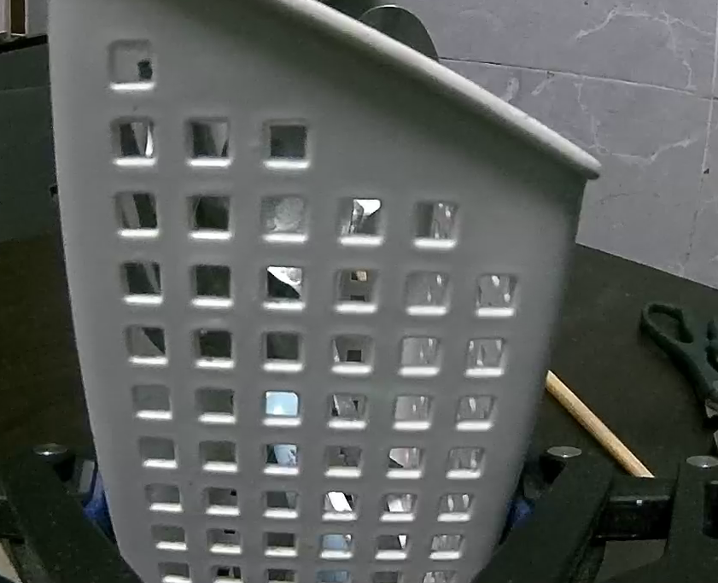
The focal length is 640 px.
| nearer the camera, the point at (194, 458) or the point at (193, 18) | point at (193, 18) |
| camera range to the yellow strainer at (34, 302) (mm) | can't see any yellow strainer |
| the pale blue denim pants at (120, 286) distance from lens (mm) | can't see any pale blue denim pants |
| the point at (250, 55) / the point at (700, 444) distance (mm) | 270 |
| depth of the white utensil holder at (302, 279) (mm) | 90 |
